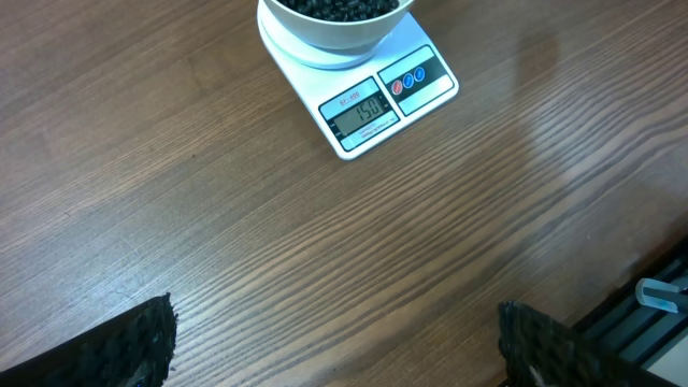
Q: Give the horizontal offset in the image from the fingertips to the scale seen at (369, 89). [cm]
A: Probably 2.4 centimeters to the right.
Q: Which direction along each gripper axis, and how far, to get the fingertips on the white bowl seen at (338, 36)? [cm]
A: It's 0.6 centimeters to the left, 6.3 centimeters up and 25.2 centimeters forward.
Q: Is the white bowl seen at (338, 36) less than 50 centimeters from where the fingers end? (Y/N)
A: Y
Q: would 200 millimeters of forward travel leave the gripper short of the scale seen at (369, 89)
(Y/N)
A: Y
